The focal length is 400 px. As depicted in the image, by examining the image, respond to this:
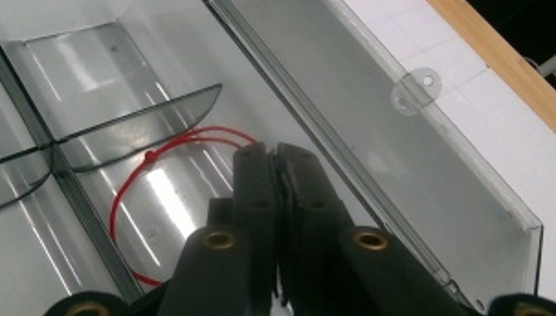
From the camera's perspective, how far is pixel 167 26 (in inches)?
6.64

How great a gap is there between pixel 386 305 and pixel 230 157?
0.336 ft

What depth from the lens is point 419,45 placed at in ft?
0.85

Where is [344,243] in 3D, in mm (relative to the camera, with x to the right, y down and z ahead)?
(11, 15, 71)

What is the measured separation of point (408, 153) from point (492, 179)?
5.3cm

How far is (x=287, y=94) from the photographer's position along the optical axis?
0.12 metres

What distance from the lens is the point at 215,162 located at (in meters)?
0.15

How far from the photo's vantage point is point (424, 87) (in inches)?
9.30

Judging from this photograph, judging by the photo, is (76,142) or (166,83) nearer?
(76,142)

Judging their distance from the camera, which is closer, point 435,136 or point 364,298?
point 364,298

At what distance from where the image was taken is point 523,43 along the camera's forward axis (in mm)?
1417

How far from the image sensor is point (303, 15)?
0.23 metres

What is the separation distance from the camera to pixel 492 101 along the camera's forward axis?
0.26 m

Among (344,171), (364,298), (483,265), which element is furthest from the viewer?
(483,265)

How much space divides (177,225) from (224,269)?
7.1 centimetres

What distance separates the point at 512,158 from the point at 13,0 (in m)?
0.26

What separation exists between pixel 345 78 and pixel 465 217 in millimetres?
88

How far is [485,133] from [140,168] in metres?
0.20

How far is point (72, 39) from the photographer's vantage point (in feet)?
0.49

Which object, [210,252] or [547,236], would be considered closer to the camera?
[210,252]

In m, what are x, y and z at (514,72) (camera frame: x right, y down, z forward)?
(0.185, -0.067, 0.333)

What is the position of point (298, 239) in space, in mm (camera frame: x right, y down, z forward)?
(4, 16, 80)

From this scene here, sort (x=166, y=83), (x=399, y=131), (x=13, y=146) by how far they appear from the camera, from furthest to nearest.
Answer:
(x=399, y=131) > (x=166, y=83) > (x=13, y=146)
